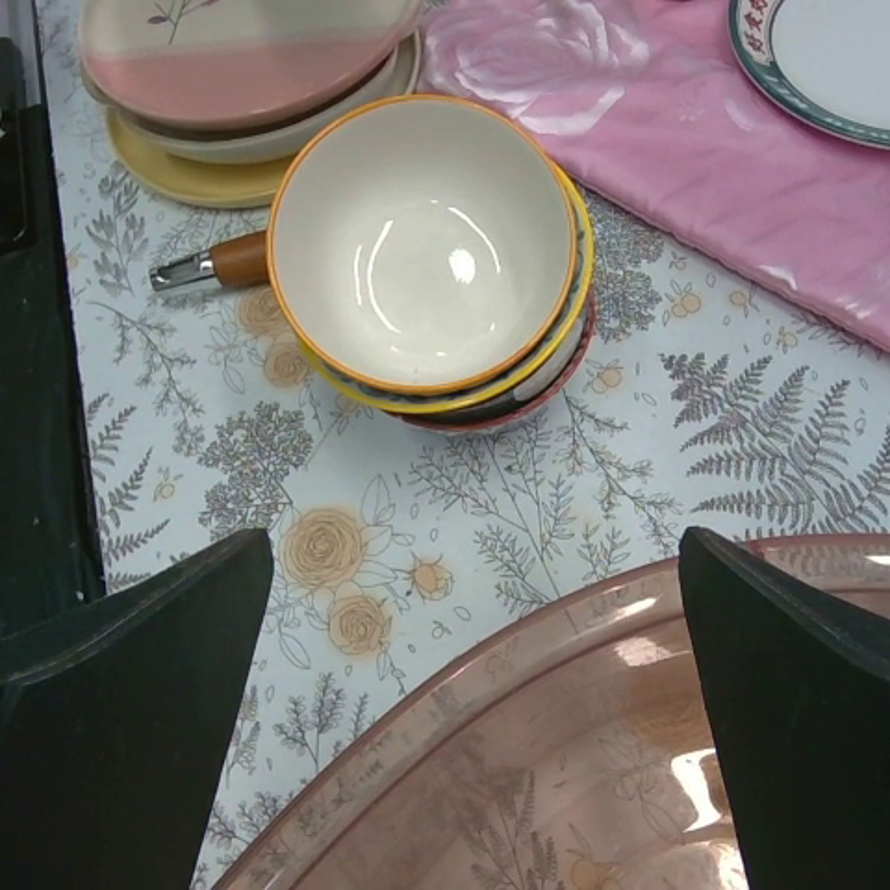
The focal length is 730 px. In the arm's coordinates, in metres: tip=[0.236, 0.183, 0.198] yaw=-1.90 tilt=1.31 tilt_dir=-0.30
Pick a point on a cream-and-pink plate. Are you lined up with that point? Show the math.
Cream-and-pink plate: pixel (184, 63)
Spot straight below the gripper: (519, 675)
Gap right in the image ≈ -0.182 m
Gap up in the image ≈ 0.329 m
Image right, in the arm's axes = (cos(yaw), sin(yaw)) = (cos(-1.90), sin(-1.90)) = (-0.323, -0.946)
Image up, in the arm's axes = (-sin(yaw), cos(yaw)) = (0.946, -0.323)
Move = gap right · image right + gap up · image up = -0.182 · (-0.323, -0.946) + 0.329 · (0.946, -0.323) = (0.370, 0.066) m
Target = tip + move = (0.236, 0.183) + (0.370, 0.066) = (0.606, 0.249) m
Distance to move = √(0.370² + 0.066²) = 0.376 m
Lined up (within 0.02 m)? 0.376 ≥ 0.02, so no
